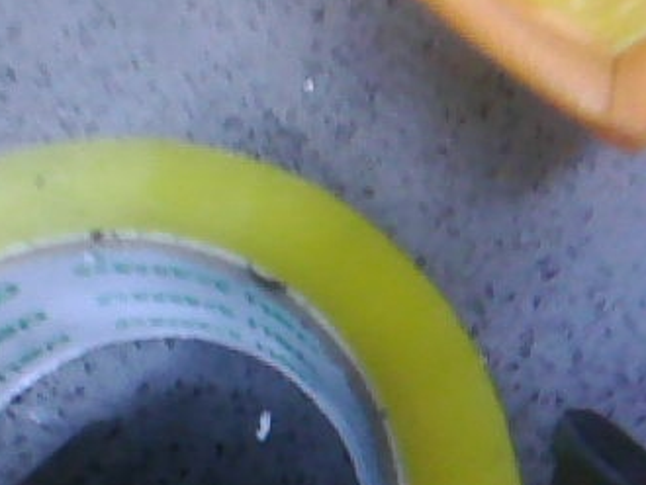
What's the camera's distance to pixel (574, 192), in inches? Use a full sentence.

The estimated depth of pixel (574, 192) from the camera is 7.4 in.

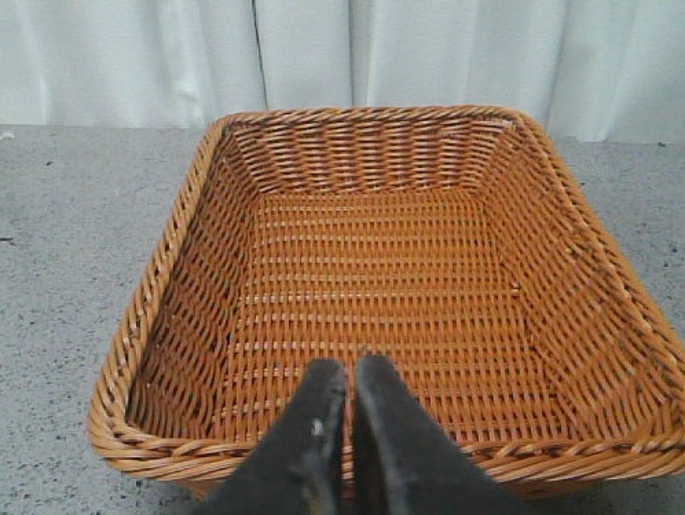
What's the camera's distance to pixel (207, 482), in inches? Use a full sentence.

The estimated depth of pixel (207, 482) from the camera is 9.6 in.

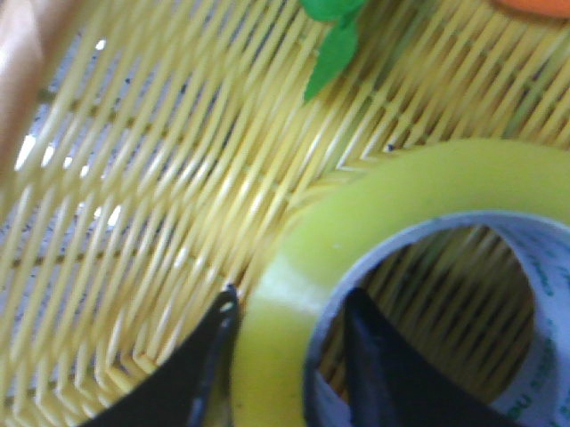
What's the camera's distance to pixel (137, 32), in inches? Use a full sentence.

The estimated depth of pixel (137, 32) from the camera is 3.9 in.

